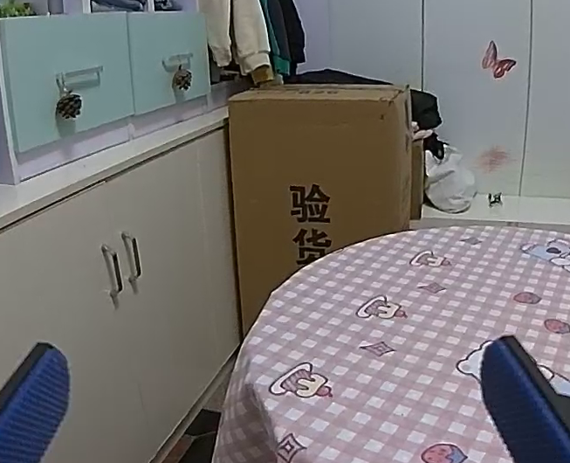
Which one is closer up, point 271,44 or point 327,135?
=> point 327,135
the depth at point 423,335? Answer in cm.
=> 52
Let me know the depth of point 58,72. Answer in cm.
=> 93
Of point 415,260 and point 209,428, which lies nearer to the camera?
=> point 415,260
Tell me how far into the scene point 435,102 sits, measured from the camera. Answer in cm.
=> 178
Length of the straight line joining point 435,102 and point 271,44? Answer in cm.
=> 63
